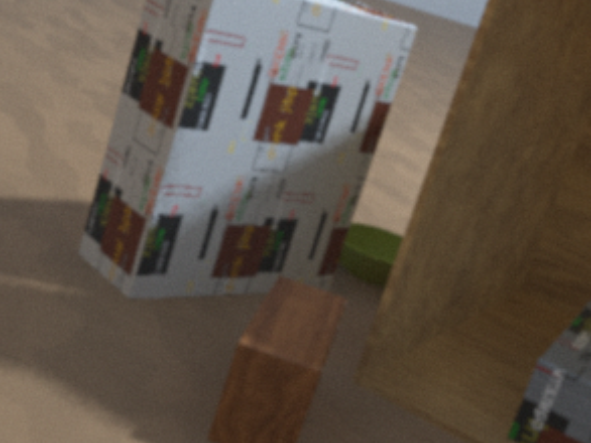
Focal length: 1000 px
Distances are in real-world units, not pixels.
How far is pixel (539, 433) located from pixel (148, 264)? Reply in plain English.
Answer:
About 24.8 centimeters, straight-line.
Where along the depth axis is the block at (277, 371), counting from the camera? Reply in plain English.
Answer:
The depth is 46.5 centimeters.
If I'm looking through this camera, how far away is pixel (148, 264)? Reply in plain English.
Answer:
Its depth is about 60.5 centimeters.
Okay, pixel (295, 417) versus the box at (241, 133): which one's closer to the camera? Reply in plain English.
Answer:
It's pixel (295, 417).
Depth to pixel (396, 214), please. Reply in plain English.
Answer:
The camera is 97.7 centimeters from pixel (396, 214).
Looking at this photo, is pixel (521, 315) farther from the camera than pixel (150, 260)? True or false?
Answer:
true
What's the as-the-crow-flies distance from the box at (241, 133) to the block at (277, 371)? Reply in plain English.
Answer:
It's about 18.8 centimeters.
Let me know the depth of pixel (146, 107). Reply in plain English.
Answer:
Approximately 59.8 centimeters.
